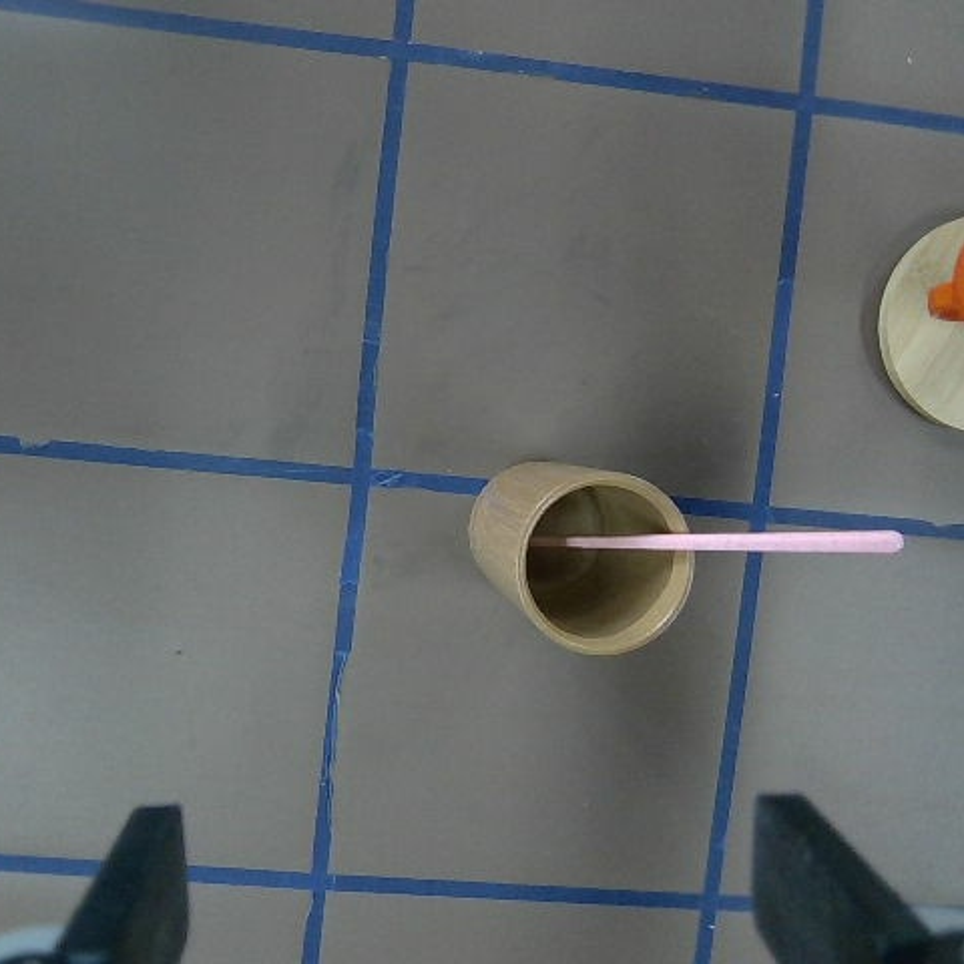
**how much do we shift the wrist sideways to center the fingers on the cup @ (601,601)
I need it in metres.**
0.093 m to the right to line up with the cup @ (601,601).

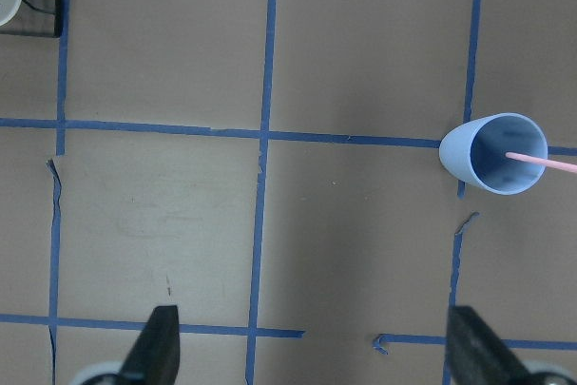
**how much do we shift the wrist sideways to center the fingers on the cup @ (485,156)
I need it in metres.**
0.236 m to the right to line up with the cup @ (485,156).

